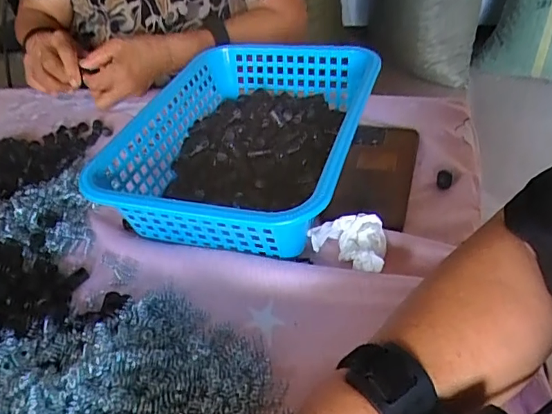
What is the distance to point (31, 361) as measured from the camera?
34.7cm

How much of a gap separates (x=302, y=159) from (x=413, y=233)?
5.34 inches

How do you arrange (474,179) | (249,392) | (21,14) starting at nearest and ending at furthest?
(249,392) → (474,179) → (21,14)

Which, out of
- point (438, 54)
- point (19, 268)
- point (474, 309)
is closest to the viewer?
point (474, 309)

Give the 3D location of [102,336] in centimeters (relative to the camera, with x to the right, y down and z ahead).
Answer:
(-12.5, 9.3, 34.6)

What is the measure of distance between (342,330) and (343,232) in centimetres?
8.9

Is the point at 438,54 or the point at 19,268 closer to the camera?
the point at 19,268

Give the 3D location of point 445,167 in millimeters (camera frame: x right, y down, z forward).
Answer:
(171, -40, 484)

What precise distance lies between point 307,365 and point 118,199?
19.6 centimetres

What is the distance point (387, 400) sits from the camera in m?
0.251

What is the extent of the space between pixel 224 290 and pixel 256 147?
0.543 feet

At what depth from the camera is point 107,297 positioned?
1.308 ft

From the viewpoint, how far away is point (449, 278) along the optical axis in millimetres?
309

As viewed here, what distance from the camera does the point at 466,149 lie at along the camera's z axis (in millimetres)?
513

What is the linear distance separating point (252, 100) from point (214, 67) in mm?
80

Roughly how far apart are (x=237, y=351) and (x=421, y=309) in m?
0.134

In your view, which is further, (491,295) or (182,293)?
(182,293)

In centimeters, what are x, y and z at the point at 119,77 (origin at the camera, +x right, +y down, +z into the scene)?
(-21.3, -17.6, 65.2)

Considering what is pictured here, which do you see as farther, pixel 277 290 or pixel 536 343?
pixel 277 290

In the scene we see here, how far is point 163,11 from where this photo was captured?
2.373 feet

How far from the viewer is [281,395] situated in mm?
324

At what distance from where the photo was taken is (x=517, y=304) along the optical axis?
0.295 metres

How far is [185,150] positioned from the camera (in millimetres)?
513
